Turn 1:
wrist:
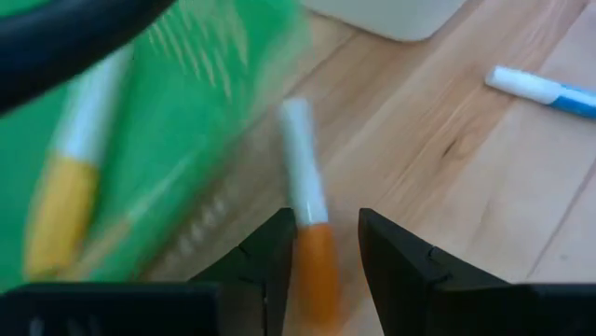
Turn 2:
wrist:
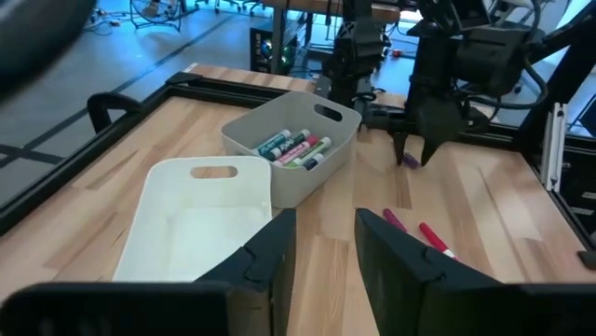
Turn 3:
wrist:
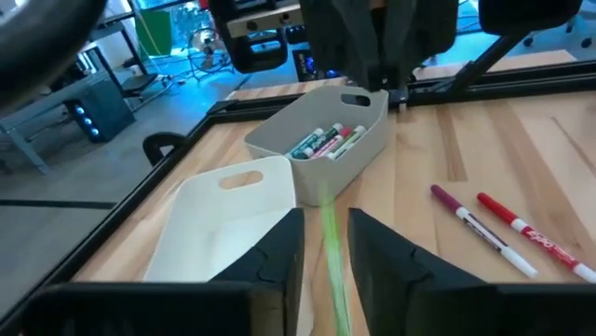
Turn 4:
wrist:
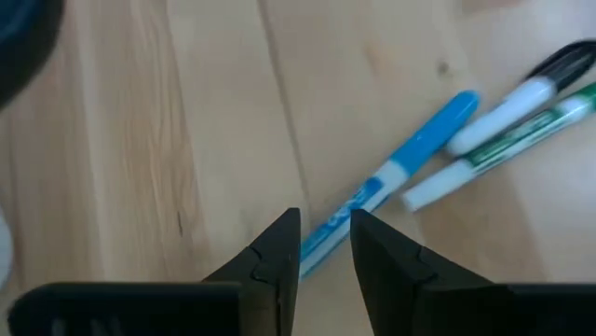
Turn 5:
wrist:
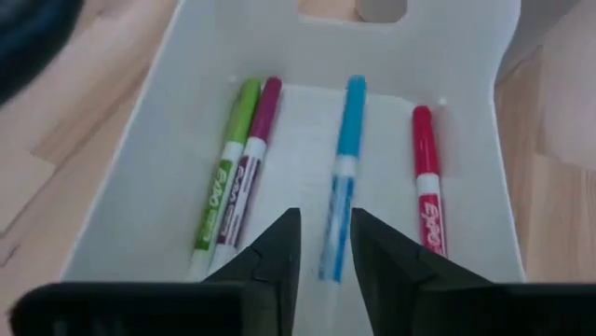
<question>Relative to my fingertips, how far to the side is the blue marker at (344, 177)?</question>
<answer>Right: 13 mm.</answer>
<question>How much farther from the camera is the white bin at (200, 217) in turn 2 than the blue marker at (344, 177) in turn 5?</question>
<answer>238 mm.</answer>
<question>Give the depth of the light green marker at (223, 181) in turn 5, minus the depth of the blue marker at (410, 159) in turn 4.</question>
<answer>31 mm.</answer>
